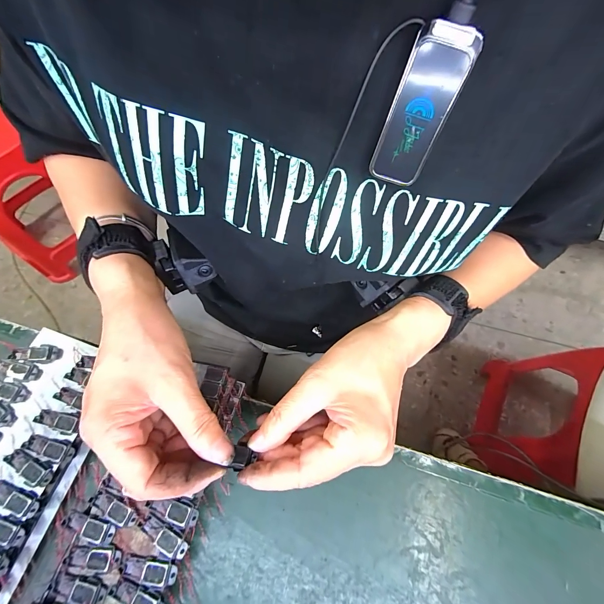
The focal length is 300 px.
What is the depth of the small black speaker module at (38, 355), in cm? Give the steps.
Edge pixels: (8, 356), (62, 355)
Real span ≈ 4.8 cm
Apparent span = √((62 - 8)² + (356 - 355)²) = 54 px
Depth = focal length · real span / apparent span = 300 · 4.8 / 54 = 26.7 cm
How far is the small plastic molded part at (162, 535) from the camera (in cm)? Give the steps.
Edge pixels: (143, 523), (184, 555)
Real span ≈ 3.8 cm
Apparent span = √((184 - 143)² + (555 - 523)²) = 52 px
Depth = focal length · real span / apparent span = 300 · 3.8 / 52 = 21.9 cm
